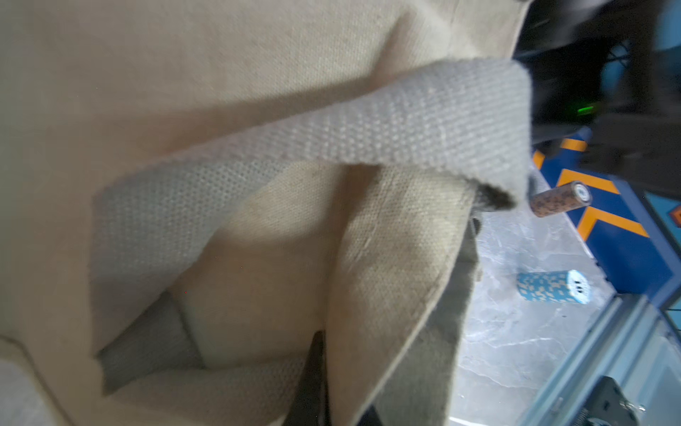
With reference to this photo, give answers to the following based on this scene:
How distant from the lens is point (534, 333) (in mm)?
354

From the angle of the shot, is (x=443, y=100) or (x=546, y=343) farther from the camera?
(x=546, y=343)

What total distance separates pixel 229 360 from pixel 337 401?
0.05m

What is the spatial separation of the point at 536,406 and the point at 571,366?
9.8 cm

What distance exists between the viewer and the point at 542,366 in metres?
0.34

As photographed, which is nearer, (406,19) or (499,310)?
(406,19)

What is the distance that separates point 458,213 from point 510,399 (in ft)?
1.28

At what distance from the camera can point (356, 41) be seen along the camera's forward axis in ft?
0.25

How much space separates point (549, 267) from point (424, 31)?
49.5cm

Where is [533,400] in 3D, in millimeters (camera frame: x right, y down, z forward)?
(271, 243, 322)

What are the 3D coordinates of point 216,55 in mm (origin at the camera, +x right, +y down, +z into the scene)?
(-37, -46, 76)

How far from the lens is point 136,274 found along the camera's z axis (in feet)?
0.24

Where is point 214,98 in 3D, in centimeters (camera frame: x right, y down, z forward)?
(-3.9, -3.4, 7.8)

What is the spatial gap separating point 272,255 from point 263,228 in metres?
0.01

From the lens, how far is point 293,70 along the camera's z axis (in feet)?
0.25

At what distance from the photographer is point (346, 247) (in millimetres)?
79

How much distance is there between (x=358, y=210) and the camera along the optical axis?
0.08m

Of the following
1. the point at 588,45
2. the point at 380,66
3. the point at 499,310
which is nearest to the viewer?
the point at 380,66

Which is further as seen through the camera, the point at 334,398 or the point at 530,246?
the point at 530,246

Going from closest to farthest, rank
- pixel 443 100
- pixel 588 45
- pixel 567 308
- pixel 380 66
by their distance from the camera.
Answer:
pixel 443 100 < pixel 380 66 < pixel 588 45 < pixel 567 308

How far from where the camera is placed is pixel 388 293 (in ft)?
0.23

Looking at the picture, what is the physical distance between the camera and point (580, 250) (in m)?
0.44
